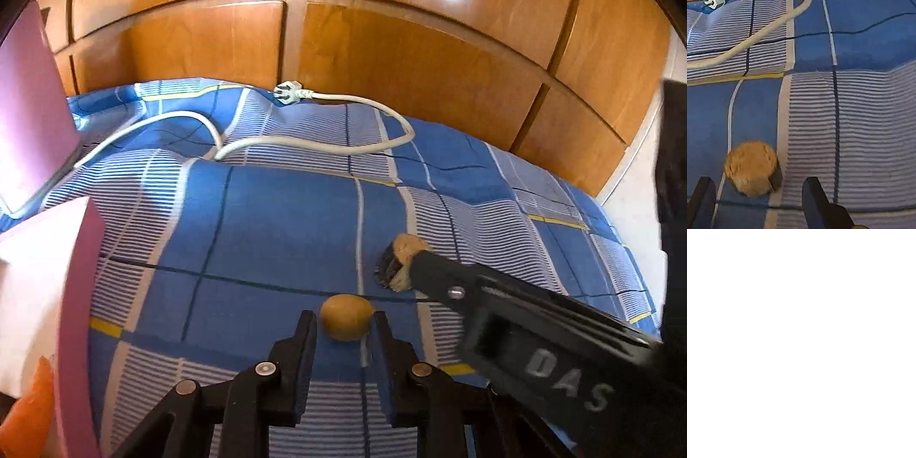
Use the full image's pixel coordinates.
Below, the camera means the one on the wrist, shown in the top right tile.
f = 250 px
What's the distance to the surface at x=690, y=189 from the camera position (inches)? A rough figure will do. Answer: 6 in
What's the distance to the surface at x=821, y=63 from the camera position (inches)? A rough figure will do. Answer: 8 in
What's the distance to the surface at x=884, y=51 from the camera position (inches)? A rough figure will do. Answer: 8 in
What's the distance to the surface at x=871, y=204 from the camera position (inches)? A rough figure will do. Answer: 5 in
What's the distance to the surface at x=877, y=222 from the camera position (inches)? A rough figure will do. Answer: 5 in
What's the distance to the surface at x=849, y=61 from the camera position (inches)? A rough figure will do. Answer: 8 in
